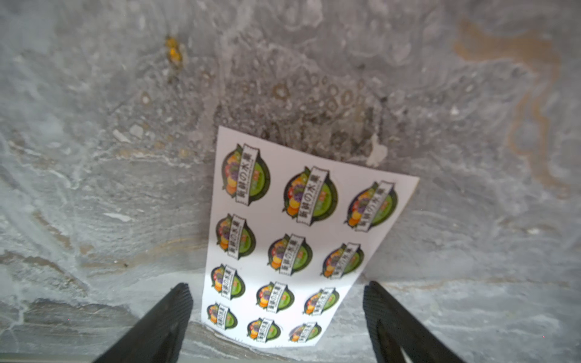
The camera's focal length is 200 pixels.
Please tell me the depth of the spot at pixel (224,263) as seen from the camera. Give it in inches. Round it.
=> 4in
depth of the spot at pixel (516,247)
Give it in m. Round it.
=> 0.09m
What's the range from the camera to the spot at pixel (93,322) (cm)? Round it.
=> 14cm
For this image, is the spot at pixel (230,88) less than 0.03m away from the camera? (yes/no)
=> no
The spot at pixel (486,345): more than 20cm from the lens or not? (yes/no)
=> no
